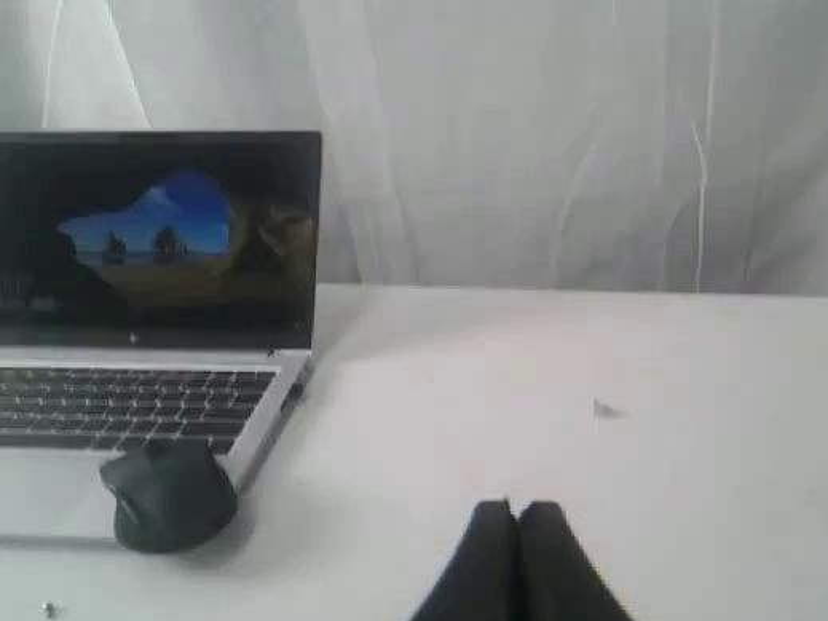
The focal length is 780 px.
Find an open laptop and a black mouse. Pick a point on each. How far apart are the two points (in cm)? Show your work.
Open laptop: at (152, 305), depth ≈ 67.3 cm
Black mouse: at (168, 497), depth ≈ 47.2 cm
Gap in the image plane ≈ 16.0 cm
Depth gap = 67.3 − 47.2 = 20.1 cm
Distance = √(gap in the image plane² + depth gap²) = √(16.0² + 20.1²) = 25.7 cm
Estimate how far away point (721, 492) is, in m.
0.520
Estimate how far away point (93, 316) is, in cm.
67.8
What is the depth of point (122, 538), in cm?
47.8
